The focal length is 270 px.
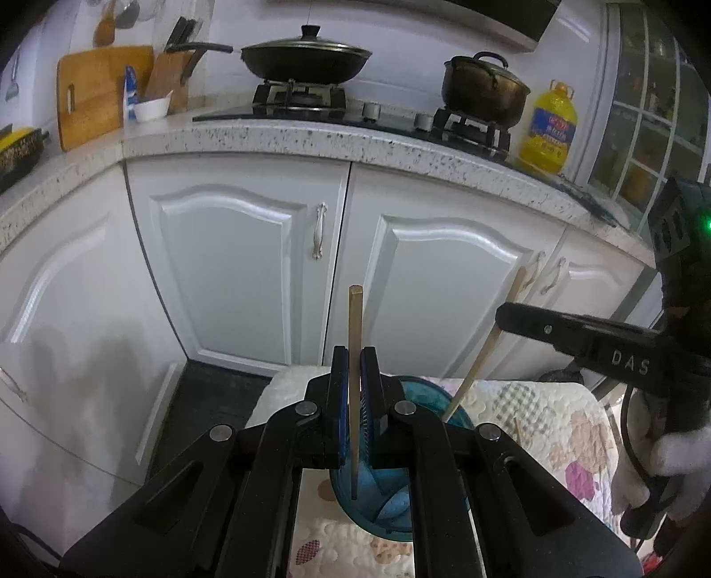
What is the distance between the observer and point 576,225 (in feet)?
1.26

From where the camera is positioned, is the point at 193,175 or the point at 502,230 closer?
the point at 193,175

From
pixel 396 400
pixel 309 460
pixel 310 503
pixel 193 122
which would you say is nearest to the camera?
pixel 309 460

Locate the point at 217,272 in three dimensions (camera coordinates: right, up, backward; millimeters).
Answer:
(-287, 38, -534)

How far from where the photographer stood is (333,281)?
53.8cm

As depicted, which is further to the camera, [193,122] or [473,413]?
[193,122]

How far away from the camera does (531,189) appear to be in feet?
1.17

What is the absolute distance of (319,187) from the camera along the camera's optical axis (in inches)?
16.07

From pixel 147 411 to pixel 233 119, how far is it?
2.382ft

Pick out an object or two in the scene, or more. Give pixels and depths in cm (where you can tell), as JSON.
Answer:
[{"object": "quilted table", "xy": [547, 427], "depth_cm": 30.1}, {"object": "white glove", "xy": [667, 463]}, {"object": "blue cup", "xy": [393, 507], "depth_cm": 15.6}, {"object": "upright wooden chopstick", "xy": [354, 356]}]

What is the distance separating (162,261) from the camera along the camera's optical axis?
1.691 ft

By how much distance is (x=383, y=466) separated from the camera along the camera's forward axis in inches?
2.66

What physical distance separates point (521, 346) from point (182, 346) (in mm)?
1027

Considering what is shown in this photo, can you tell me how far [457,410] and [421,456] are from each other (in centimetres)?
16.0

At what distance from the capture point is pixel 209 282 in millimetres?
554

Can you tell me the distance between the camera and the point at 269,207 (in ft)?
1.42

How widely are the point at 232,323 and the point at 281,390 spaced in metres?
0.39

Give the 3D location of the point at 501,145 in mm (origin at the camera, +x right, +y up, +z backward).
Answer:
(414, 403, -598)
